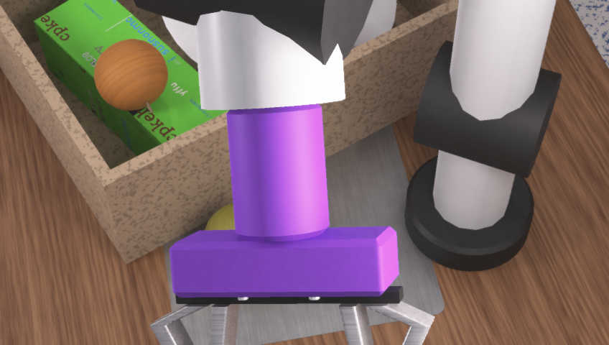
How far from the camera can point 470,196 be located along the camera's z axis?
0.901 m

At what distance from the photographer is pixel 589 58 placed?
109.9 centimetres

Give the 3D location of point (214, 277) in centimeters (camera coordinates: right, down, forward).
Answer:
(-4.1, 4.8, 49.8)

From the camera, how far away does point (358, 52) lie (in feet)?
3.113

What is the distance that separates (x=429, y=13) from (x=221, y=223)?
0.266 meters

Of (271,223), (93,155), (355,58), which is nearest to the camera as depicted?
(271,223)

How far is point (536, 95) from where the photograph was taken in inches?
31.96

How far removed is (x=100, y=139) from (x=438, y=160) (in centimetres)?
33.5

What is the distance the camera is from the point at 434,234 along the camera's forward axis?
938mm

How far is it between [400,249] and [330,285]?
492 millimetres

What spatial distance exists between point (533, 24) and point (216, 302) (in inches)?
13.27

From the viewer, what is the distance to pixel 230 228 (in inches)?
35.89

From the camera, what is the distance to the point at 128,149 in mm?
1038

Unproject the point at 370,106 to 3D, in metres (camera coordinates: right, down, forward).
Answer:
(0.062, -0.062, 1.011)

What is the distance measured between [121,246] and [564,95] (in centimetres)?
45.6

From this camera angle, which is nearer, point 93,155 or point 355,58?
point 93,155

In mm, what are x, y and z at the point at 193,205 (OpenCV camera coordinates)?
(-98, 29, 961)

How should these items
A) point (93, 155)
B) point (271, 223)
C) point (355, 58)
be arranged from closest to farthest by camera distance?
point (271, 223) → point (93, 155) → point (355, 58)

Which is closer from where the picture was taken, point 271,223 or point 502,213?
point 271,223

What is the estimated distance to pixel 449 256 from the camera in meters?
0.939

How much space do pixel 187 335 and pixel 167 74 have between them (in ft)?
1.509

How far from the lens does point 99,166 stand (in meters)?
0.881
